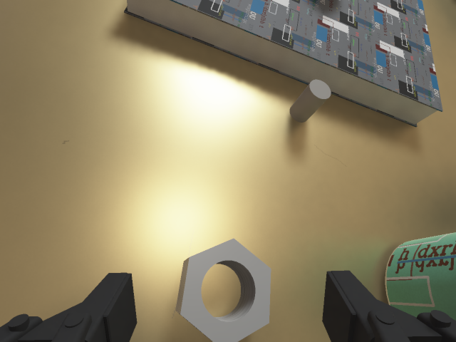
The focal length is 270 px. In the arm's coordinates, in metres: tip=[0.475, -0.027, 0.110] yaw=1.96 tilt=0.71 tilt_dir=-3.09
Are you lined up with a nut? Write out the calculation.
Nut: pixel (249, 299)
Spot straight below the gripper: (209, 295)
Offset right in the image ≈ 0.016 m
Offset up in the image ≈ -0.001 m
Image right, in the arm's axes = (cos(yaw), sin(yaw)) = (cos(1.96), sin(1.96)) = (-0.379, 0.925)
Image up, in the arm's axes = (-sin(yaw), cos(yaw)) = (-0.925, -0.379)
Move = offset right × image right + offset up × image up = 0.016 × (-0.379, 0.925) + (-0.001) × (-0.925, -0.379) = (-0.005, 0.015) m
Goal = tip + move = (0.475, -0.027) + (-0.005, 0.015) = (0.470, -0.012) m
Distance to move = √((-0.005)² + 0.015²) = 0.016 m
Lined up (within 0.02 m)? 0.016 < 0.02, so yes
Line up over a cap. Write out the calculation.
Cap: pixel (310, 100)
Spot straight below the gripper: (209, 295)
Offset right in the image ≈ 0.058 m
Offset up in the image ≈ 0.113 m
Image right, in the arm's axes = (cos(yaw), sin(yaw)) = (cos(1.96), sin(1.96)) = (-0.379, 0.925)
Image up, in the arm's axes = (-sin(yaw), cos(yaw)) = (-0.925, -0.379)
Move = offset right × image right + offset up × image up = 0.058 × (-0.379, 0.925) + 0.113 × (-0.925, -0.379) = (-0.127, 0.011) m
Goal = tip + move = (0.475, -0.027) + (-0.127, 0.011) = (0.348, -0.016) m
Distance to move = √((-0.127)² + 0.011²) = 0.127 m
Lined up before moving (within 0.02 m)? 0.127 ≥ 0.02, so no
